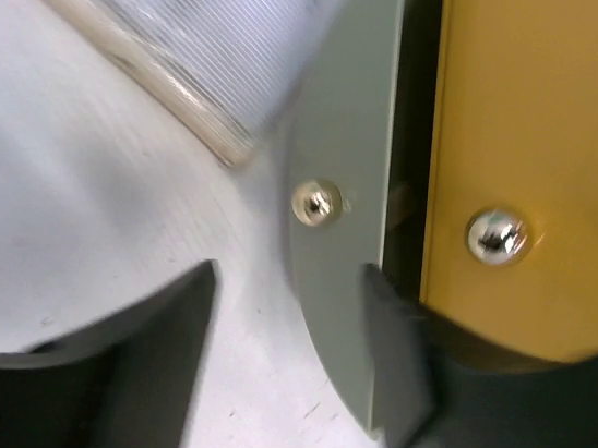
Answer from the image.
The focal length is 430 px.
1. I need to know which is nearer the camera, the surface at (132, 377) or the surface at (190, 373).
The surface at (132, 377), it seems.
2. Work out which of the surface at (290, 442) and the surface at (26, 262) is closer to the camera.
That would be the surface at (26, 262).
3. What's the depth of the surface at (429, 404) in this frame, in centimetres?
It's 7.1 cm away.
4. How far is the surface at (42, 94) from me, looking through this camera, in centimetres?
The surface at (42, 94) sits about 18.5 cm away.
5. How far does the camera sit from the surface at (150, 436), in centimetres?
Its depth is about 8.9 cm.
